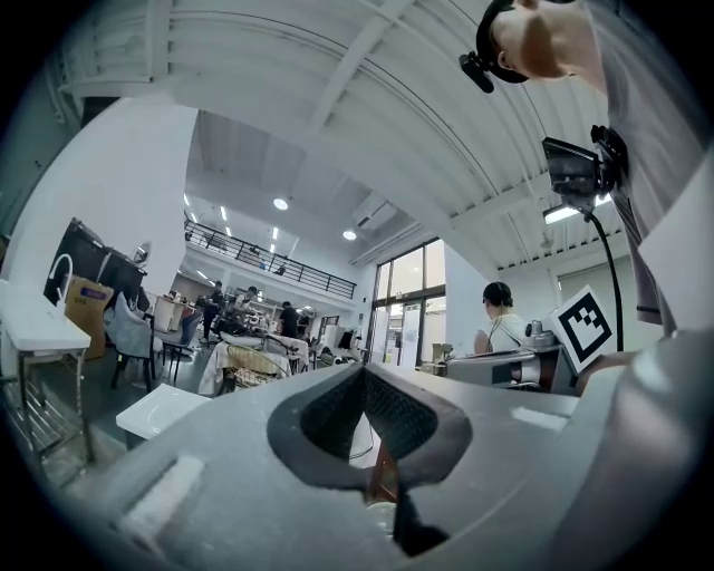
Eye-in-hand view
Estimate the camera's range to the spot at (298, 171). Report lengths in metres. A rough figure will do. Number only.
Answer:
5.1
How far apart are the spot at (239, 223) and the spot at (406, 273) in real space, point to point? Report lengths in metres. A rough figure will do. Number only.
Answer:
7.5
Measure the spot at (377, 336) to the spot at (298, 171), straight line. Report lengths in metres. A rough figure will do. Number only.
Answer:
6.4
